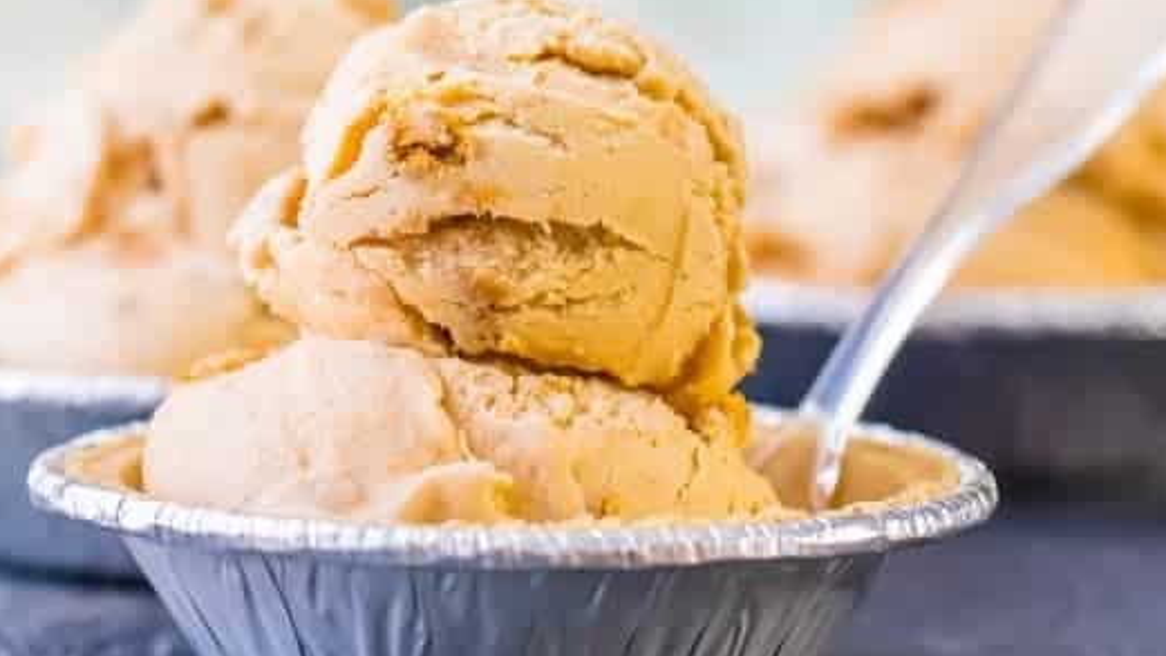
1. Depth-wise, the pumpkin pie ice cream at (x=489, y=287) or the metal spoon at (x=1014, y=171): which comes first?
the pumpkin pie ice cream
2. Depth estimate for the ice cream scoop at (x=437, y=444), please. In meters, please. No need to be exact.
~0.48 m
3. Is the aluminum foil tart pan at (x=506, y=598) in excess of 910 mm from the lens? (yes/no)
no
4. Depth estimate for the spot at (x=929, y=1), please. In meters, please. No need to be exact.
~0.70 m
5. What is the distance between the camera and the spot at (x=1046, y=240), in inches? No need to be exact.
~26 in
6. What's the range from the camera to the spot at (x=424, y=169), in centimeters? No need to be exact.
~50 cm
